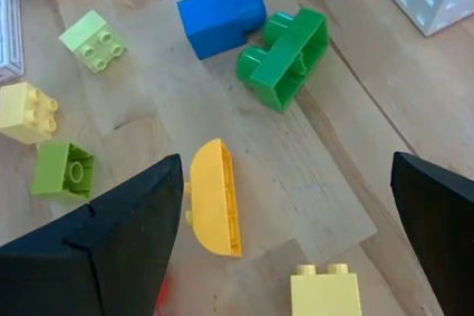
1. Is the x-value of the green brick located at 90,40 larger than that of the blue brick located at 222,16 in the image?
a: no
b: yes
a
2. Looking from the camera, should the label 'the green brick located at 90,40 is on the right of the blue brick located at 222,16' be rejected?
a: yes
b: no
a
